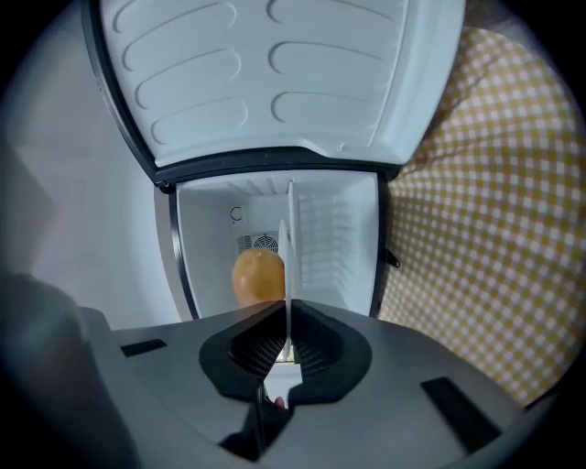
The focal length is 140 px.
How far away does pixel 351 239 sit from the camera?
1.230 feet

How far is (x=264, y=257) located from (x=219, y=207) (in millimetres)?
357

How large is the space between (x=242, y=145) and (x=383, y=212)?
297 mm

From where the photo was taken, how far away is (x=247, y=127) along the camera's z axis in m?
0.155

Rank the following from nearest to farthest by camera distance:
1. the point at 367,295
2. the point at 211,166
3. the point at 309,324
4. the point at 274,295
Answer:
the point at 309,324 < the point at 274,295 < the point at 211,166 < the point at 367,295

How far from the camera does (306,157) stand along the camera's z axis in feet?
0.630

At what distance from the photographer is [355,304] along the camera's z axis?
13.55 inches

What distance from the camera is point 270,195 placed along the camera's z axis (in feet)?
1.464

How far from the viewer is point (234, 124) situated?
147 mm

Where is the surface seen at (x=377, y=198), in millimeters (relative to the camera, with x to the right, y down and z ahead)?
(183, -73, 266)

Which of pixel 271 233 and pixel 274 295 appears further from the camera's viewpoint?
pixel 271 233

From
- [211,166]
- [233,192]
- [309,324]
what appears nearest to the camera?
[309,324]

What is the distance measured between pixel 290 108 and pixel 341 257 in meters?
0.429

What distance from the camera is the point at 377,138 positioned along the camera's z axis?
169 mm

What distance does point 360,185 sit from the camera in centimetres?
30.3

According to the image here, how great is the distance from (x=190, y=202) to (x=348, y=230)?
415 mm

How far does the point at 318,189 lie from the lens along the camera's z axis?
368 mm

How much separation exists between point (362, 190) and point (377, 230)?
0.328 feet

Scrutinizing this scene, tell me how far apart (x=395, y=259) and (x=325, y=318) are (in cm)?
27.9

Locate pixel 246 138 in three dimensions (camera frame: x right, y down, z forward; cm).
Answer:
(-6.4, -13.1, 16.6)

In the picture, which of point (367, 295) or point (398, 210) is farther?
point (367, 295)

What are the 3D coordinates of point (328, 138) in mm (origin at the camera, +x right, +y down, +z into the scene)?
(50, -132, 170)

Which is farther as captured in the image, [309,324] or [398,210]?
[398,210]
